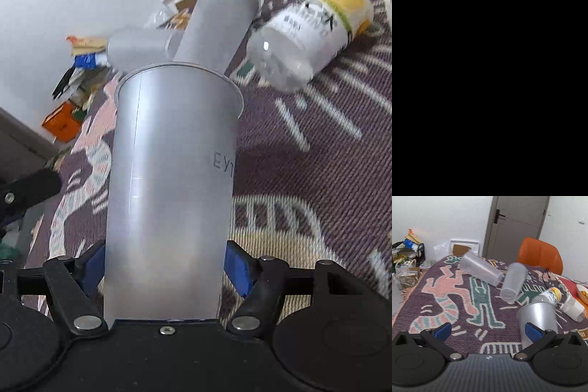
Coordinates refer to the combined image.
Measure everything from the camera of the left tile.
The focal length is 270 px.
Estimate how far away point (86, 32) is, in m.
1.70
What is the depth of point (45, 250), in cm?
34.4
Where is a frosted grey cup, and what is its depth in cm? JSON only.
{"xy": [170, 187], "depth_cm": 11.2}
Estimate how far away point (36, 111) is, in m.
2.44
